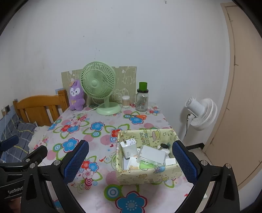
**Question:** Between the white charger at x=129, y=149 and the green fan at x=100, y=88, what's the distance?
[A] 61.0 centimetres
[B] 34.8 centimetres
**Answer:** B

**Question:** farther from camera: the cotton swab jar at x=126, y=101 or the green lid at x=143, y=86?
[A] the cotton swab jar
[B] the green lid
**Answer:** A

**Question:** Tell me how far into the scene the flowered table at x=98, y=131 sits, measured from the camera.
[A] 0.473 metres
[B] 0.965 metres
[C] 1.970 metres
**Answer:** A

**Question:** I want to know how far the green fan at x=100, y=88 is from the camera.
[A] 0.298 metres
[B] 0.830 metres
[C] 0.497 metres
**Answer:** C

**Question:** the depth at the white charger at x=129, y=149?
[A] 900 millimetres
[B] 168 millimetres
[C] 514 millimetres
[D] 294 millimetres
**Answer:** D

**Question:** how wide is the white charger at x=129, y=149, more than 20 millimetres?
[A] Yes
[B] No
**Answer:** A

